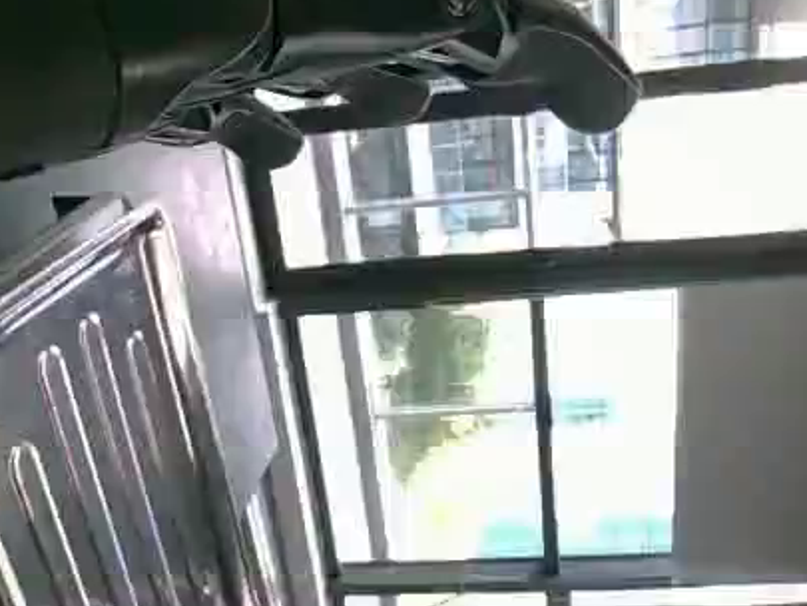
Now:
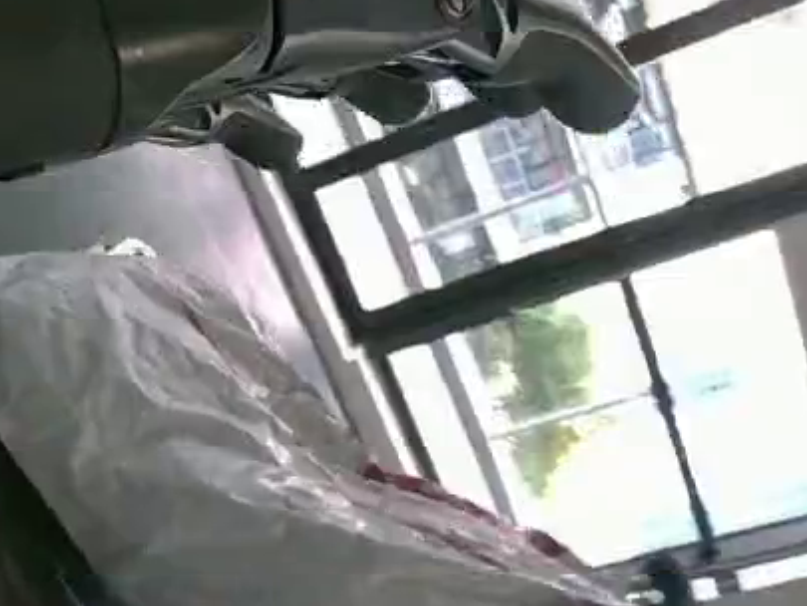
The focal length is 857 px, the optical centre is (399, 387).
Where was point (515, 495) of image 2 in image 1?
[383, 476]
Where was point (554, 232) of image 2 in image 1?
[478, 232]
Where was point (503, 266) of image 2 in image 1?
[425, 258]
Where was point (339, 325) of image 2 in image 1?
[257, 278]
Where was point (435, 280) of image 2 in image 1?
[356, 251]
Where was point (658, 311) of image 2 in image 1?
[559, 336]
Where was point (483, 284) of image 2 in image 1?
[401, 269]
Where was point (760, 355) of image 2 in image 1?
[638, 399]
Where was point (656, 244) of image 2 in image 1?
[572, 274]
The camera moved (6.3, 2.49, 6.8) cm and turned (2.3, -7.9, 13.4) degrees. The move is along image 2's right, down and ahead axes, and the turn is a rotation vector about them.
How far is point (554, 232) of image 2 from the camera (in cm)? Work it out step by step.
In image 1: (478, 232)
Lens distortion: small
With the camera's turn undone = (478, 232) rotated by (-2.3, 7.9, -13.4) degrees = (562, 236)
Parallax in x = 562 - 554 = 8 px, too small to triangulate
Depth by eye: about 311.3 cm
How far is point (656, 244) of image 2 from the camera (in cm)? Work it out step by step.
In image 1: (572, 274)
Lens distortion: small
With the camera's turn undone = (572, 274) rotated by (-2.3, 7.9, -13.4) degrees = (668, 253)
Parallax in x = 668 - 656 = 12 px
Pixels from centre = 668 - 399 = 269 px
Depth = (focal length * move right - pixels from centre * move ahead) / parallax = (857 * 6.3 - 269 * 6.8) / 12 = (5399.1 - 1829.2) / 12 = 3569.9 / 12 = 297.5 cm
